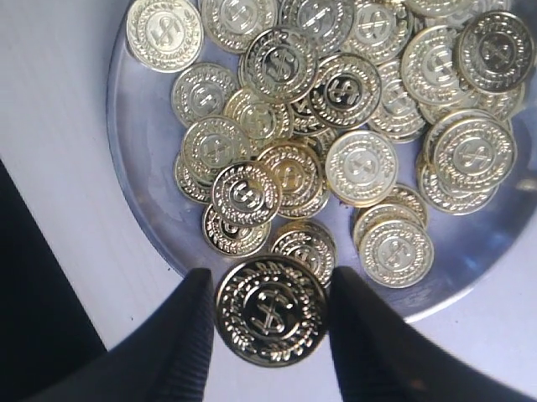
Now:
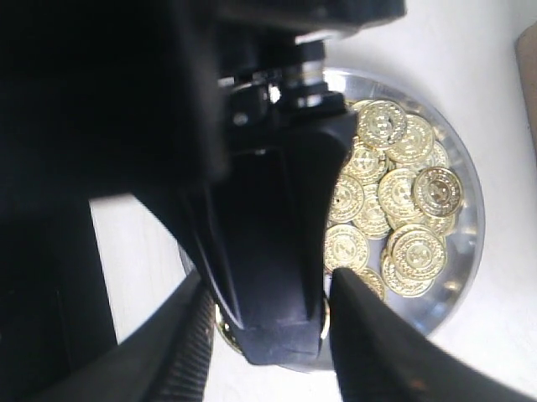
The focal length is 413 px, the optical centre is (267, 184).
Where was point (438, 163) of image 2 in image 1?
[493, 5]
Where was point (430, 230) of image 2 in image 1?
[487, 115]
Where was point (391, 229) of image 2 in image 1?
[427, 124]
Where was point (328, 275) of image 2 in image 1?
[344, 203]
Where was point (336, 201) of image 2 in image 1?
[340, 98]
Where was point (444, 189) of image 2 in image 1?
[505, 46]
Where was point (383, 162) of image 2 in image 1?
[404, 21]
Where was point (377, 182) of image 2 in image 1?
[398, 56]
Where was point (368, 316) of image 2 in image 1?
on the gripper
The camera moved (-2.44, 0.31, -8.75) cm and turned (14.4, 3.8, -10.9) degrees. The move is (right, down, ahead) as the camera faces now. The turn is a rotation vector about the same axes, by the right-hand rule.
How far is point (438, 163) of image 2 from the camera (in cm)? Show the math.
Match in image 1: (493, 5)
Lens distortion: small
Without the rotation = (493, 5) rotated by (-14.4, -3.8, 10.9) degrees = (464, 160)
Parallax in x = 464 − 438 = 26 px
Pixels from centre = 464 − 267 = 197 px
Depth = (focal length × move right − pixels from centre × move ahead) ÷ parallax = (413 × (-2.44) − 197 × (-8.75)) ÷ 26 = (-1007.72 − (-1723.75)) ÷ 26 = 716.03 ÷ 26 = 27.5 cm
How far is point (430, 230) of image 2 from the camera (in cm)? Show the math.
Match in image 1: (487, 115)
Lens distortion: small
Without the rotation = (487, 115) rotated by (-14.4, -3.8, 10.9) degrees = (452, 258)
Parallax in y = 258 − 230 = 28 px
Pixels from centre = 258 − 184 = 74 px
Depth = (focal length × move down − pixels from centre × move ahead) ÷ parallax = (413 × 0.31 − 74 × (-8.75)) ÷ 28 = (128.03 − (-647.5)) ÷ 28 = 775.53 ÷ 28 = 27.7 cm
